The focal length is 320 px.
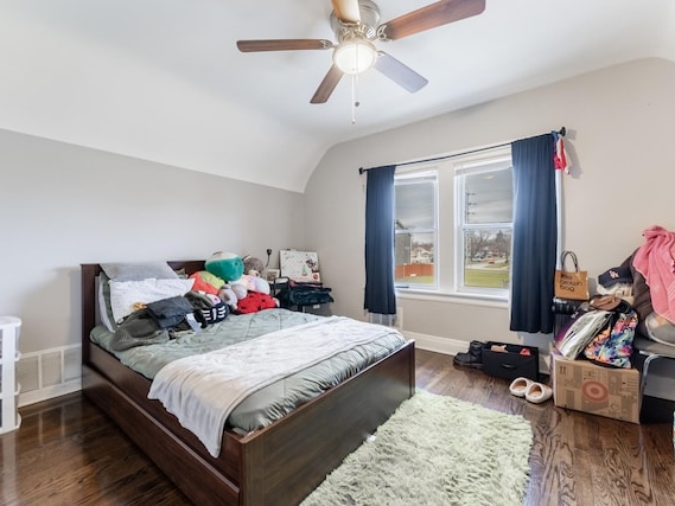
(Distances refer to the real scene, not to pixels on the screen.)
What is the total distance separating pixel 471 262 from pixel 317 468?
2631mm

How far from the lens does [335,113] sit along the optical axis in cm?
337

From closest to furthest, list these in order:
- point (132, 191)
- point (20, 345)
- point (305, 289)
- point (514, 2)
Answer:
point (514, 2), point (20, 345), point (132, 191), point (305, 289)

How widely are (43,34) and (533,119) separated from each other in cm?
376

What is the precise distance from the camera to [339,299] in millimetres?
4261

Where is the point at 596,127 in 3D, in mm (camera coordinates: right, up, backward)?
(2105, 1027, -2656)

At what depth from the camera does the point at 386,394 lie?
207cm

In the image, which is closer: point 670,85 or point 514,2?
point 514,2

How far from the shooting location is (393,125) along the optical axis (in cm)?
368

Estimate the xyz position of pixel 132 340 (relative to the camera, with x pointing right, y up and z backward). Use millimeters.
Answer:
(-1367, -584, -2054)

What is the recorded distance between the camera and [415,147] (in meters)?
3.59

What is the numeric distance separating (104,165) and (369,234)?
273cm

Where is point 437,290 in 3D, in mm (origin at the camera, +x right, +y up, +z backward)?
(1102, -424, -3561)

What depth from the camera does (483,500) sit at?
1.47m

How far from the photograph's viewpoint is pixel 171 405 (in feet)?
4.96

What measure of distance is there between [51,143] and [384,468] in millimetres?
3282

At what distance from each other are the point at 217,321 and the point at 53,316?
1276 millimetres

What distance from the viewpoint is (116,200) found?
2780 mm

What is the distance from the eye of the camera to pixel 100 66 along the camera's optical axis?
7.34 feet

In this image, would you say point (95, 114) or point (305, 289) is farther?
point (305, 289)

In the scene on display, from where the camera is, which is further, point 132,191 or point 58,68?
point 132,191

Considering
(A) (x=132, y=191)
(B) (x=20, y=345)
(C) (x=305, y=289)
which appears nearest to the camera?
(B) (x=20, y=345)

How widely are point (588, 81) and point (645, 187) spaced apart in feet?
3.20
